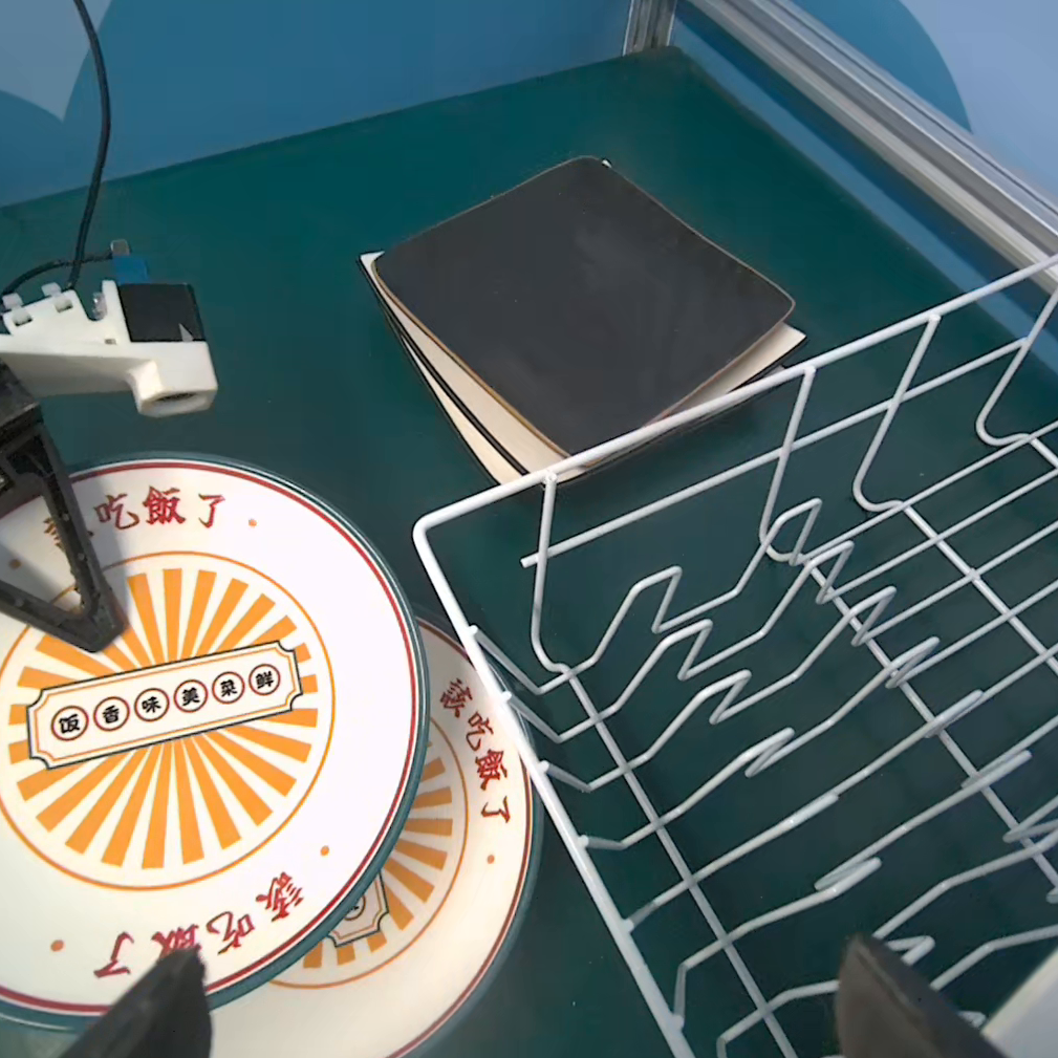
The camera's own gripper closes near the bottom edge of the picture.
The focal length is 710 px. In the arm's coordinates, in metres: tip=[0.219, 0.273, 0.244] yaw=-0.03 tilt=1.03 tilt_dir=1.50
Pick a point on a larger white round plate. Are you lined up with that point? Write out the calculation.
Larger white round plate: at (86, 810)
Spot straight below the gripper: (462, 1020)
Error right in the picture ≈ -0.130 m
Error up in the picture ≈ 0.056 m
Picture right, in the arm's axes = (cos(yaw), sin(yaw)) = (cos(-0.03), sin(-0.03)) = (1.000, -0.030)
Picture up, in the arm's axes = (-sin(yaw), cos(yaw)) = (0.030, 1.000)
Move = error right × picture right + error up × picture up = -0.130 × (1.000, -0.030) + 0.056 × (0.030, 1.000) = (-0.128, 0.060) m
Target = tip + move = (0.219, 0.273) + (-0.128, 0.060) = (0.091, 0.333) m
Distance to move = √((-0.128)² + 0.060²) = 0.141 m
Lined up (within 0.02 m)? 0.141 ≥ 0.02, so no
